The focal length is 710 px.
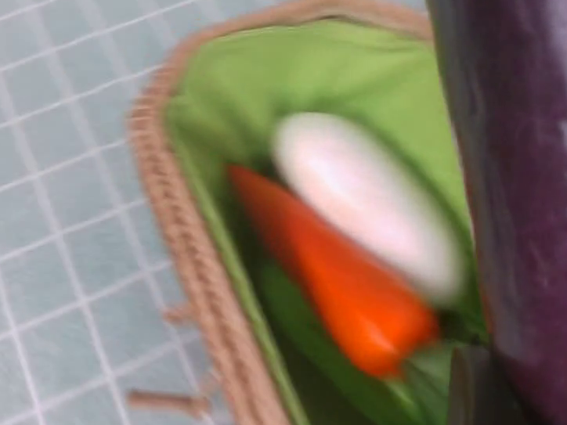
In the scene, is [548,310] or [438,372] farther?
[438,372]

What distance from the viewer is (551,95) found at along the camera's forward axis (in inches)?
2.96

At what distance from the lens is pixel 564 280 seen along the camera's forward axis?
83mm

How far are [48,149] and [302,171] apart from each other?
0.698 feet

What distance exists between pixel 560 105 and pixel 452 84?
0.050ft

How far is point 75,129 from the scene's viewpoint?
19.39 inches

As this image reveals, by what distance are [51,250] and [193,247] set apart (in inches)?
6.92

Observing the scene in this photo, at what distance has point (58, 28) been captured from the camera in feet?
1.783

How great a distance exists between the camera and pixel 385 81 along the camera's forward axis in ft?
1.188

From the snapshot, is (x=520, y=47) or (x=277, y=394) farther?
(x=277, y=394)

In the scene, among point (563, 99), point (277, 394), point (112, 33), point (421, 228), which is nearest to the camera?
point (563, 99)

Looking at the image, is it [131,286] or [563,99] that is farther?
[131,286]

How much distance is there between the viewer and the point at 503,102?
0.079m

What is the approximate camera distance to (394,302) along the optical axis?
1.021 ft

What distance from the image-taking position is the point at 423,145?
1.171 feet

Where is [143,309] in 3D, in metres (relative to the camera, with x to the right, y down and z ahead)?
(-0.082, 0.057, 0.418)

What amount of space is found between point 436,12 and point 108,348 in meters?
0.357

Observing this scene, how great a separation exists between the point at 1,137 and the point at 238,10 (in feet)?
0.636

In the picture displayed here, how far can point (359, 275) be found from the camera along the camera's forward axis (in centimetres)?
32.0

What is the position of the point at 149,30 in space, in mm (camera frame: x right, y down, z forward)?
(-100, -136, 537)

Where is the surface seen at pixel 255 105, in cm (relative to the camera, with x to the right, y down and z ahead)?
(-1.4, -5.4, 35.7)

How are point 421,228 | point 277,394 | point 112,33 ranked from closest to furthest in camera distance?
1. point 277,394
2. point 421,228
3. point 112,33

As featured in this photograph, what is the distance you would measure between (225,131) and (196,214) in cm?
6.4
